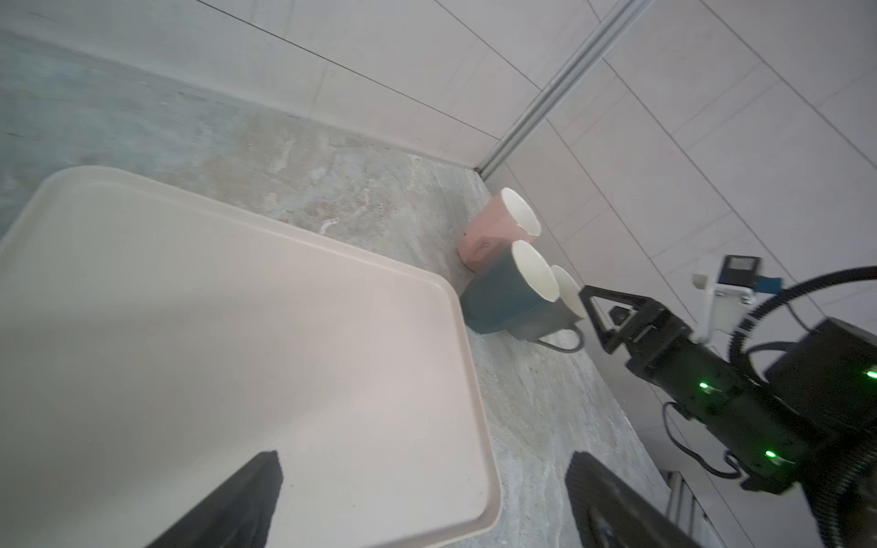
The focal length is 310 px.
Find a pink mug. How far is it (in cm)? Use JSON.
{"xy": [507, 221], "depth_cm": 41.9}
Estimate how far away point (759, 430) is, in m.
0.250
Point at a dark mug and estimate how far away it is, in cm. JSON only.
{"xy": [516, 284], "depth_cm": 35.3}
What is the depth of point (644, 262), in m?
0.598
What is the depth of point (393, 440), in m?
0.278
